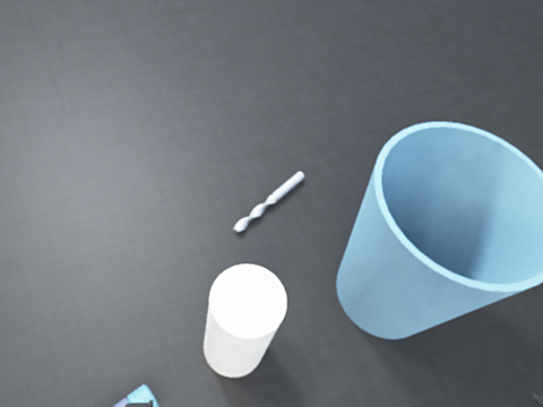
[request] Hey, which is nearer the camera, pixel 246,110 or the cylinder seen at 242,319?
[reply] The cylinder seen at 242,319 is closer to the camera.
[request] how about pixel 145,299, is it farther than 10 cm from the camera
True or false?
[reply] True
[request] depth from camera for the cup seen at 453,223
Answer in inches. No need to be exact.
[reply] Its depth is about 11 in.
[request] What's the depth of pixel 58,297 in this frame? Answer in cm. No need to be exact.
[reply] Pixel 58,297 sits about 26 cm away.
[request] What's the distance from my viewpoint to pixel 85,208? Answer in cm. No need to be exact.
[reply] Roughly 29 cm from the viewpoint.
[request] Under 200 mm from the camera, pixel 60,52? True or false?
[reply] False
